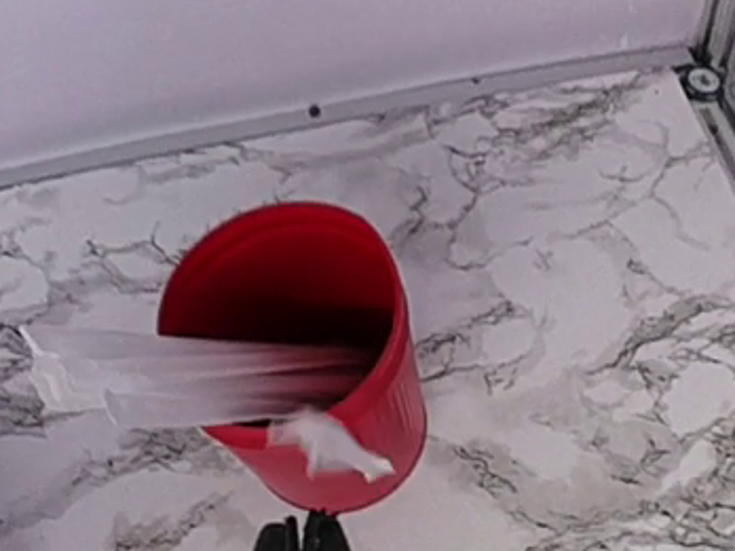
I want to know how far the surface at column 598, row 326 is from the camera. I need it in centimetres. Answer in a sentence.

The distance from the camera to the surface at column 598, row 326 is 43.4 centimetres.

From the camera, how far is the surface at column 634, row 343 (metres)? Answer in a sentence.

The camera is separated from the surface at column 634, row 343 by 0.425 metres.

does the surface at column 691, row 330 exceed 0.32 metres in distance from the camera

Yes

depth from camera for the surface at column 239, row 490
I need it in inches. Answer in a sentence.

The camera is separated from the surface at column 239, row 490 by 16.1 inches.

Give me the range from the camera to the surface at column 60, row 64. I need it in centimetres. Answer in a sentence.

The range from the camera to the surface at column 60, row 64 is 49.8 centimetres.

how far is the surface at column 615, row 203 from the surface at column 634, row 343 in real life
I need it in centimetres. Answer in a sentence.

Measured in 3D, the distance from the surface at column 634, row 343 to the surface at column 615, row 203 is 10.3 centimetres.

